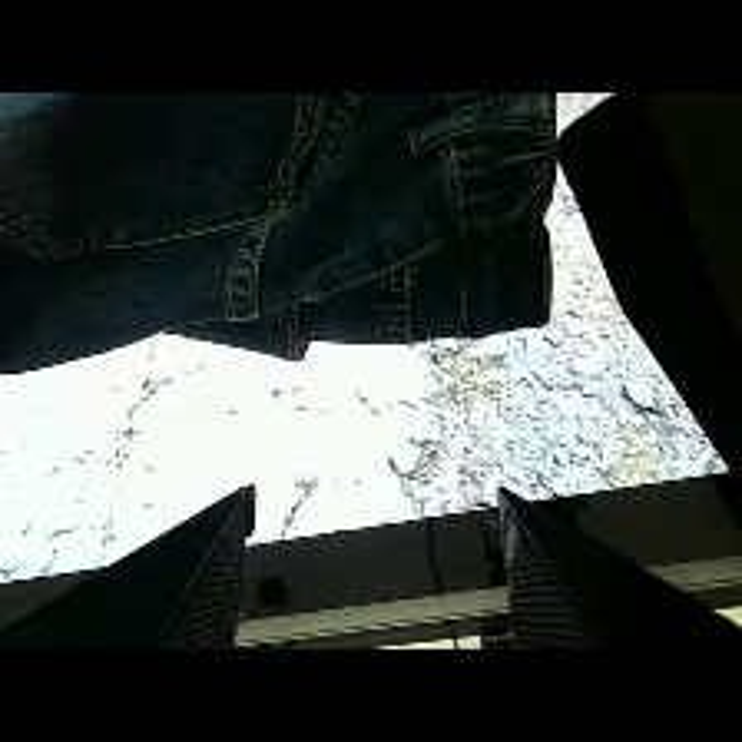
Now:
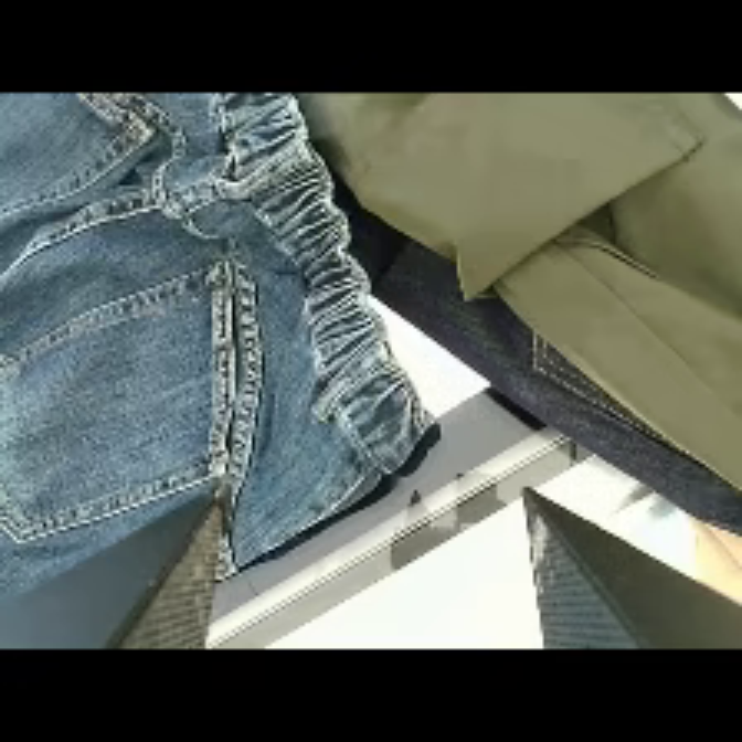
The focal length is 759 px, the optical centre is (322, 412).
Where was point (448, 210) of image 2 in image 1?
out of view
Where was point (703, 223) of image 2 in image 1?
out of view
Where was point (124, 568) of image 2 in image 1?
on the gripper
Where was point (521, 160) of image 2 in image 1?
out of view
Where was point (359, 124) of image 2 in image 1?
out of view
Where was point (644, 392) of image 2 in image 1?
out of view
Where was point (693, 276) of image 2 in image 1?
out of view
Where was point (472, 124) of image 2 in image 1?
out of view
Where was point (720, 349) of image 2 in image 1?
out of view
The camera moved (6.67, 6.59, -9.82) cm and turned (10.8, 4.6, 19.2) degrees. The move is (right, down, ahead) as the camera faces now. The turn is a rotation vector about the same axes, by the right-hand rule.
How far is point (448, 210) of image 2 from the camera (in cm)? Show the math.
Same point in image 1: out of view, so can't triangulate
Estimated depth ≈ 34.3 cm
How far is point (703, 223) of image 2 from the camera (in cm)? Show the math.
Same point in image 1: out of view, so can't triangulate
Estimated depth ≈ 31.7 cm
